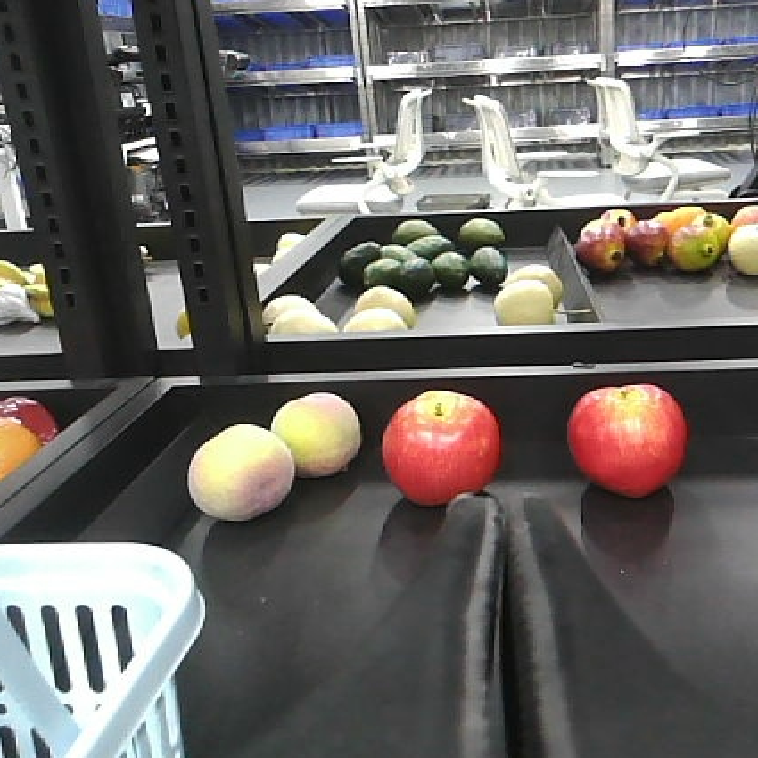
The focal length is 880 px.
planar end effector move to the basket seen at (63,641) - 0.198 metres to the left and 0.205 metres down.
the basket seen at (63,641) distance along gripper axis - 0.234 metres.
